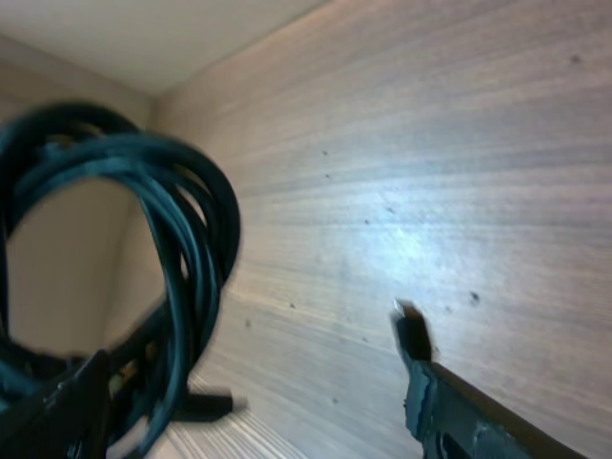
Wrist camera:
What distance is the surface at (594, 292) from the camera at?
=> It's 264 millimeters away.
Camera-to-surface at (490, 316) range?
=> Somewhere near 303 millimeters.
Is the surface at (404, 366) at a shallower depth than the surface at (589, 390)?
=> No
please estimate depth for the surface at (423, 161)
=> It's 369 millimeters away.
